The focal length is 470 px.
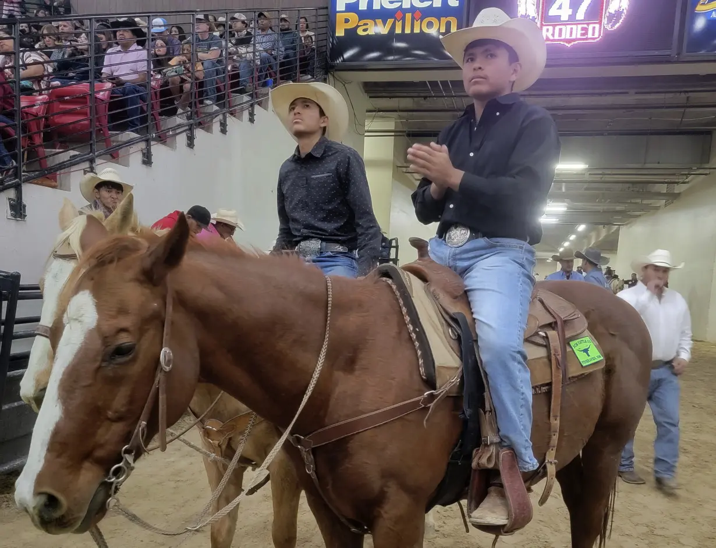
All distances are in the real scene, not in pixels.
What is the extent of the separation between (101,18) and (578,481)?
579cm

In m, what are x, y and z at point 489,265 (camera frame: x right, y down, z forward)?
(0.52, -0.03, 1.86)

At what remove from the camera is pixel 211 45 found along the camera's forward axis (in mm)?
7824

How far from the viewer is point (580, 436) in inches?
81.4

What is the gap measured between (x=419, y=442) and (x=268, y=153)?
265 inches

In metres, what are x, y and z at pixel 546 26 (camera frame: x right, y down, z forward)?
(3.08, -4.04, 7.71)

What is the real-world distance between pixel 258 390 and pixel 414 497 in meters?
0.61

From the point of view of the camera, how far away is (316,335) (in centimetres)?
149

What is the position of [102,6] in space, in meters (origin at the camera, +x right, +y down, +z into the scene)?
(-5.94, -6.24, 11.01)

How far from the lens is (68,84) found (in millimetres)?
4895

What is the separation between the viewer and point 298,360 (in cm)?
146

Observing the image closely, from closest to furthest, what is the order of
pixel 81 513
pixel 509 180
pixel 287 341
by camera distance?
1. pixel 81 513
2. pixel 287 341
3. pixel 509 180

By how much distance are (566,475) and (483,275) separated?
4.92 ft

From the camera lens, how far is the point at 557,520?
12.1 ft

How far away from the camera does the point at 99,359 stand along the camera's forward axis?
3.83ft

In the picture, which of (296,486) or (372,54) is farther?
(372,54)

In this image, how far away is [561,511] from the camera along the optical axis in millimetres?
3855

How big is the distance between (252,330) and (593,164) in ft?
46.4

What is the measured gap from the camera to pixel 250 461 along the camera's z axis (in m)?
2.53

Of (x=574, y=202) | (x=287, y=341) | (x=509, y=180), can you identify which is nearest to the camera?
(x=287, y=341)

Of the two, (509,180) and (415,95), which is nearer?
(509,180)

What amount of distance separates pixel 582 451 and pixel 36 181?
4.68 meters

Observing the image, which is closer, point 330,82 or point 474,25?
point 474,25
